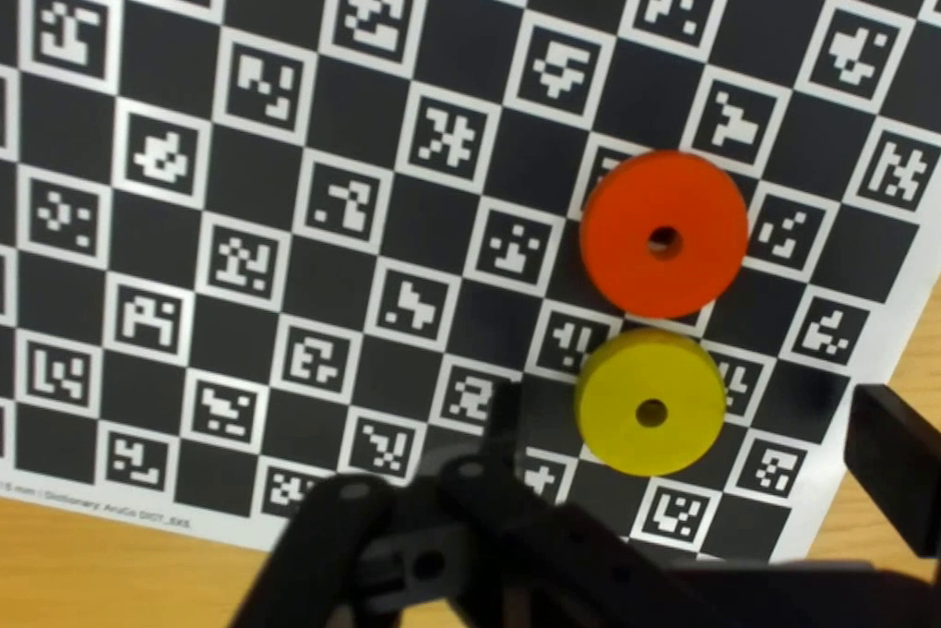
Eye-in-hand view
The true width of the yellow circle at column 617, row 380 is 36 millimeters.
The yellow circle at column 617, row 380 and the orange circle at column 630, row 214 are 40 millimeters apart.
